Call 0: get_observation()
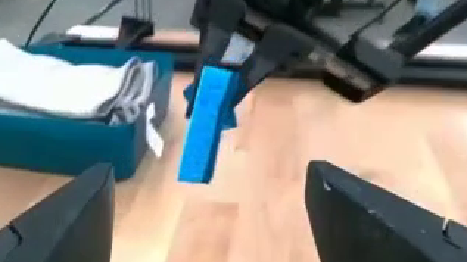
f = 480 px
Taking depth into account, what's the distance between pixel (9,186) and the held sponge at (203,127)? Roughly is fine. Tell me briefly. Roughly 29 centimetres in a straight line.
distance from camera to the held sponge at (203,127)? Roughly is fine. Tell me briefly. Roughly 25 centimetres from the viewpoint.
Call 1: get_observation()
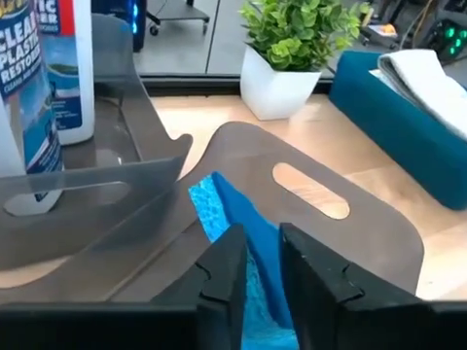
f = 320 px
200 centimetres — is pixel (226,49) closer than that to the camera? no
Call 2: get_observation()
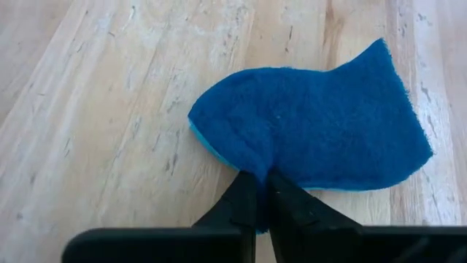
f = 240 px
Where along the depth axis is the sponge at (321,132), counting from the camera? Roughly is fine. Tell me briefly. About 11 centimetres.
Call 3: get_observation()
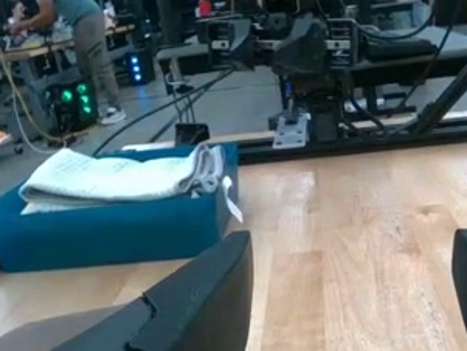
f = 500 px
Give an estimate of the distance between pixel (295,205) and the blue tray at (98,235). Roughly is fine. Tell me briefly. 22 centimetres or so.
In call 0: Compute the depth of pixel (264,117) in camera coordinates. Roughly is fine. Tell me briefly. Somewhere near 59 centimetres.
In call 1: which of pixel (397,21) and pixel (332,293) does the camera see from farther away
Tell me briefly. Pixel (397,21), I'd say.
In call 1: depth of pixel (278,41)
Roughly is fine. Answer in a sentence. I'd estimate 32 centimetres.
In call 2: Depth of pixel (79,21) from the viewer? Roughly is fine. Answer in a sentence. That's 11 centimetres.
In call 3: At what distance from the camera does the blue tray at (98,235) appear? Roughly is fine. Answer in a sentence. The camera is 53 centimetres from the blue tray at (98,235).
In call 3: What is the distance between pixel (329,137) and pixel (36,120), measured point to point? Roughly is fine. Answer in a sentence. That's roughly 417 centimetres.
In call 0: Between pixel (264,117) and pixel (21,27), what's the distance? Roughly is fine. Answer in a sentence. That's roughly 332 centimetres.
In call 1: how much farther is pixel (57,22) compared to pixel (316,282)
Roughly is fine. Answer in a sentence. Pixel (57,22) sits 13 centimetres further back.
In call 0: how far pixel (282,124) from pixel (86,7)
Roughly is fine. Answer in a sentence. It comes to 343 centimetres.
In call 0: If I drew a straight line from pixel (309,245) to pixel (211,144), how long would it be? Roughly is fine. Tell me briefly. About 19 centimetres.
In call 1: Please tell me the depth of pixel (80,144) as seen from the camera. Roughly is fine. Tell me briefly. 27 centimetres from the camera.
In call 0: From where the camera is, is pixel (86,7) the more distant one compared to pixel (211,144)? yes
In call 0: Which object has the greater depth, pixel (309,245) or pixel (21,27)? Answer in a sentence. Pixel (21,27) lies farther out.
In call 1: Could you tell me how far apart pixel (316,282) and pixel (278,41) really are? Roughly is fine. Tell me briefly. Approximately 29 centimetres.
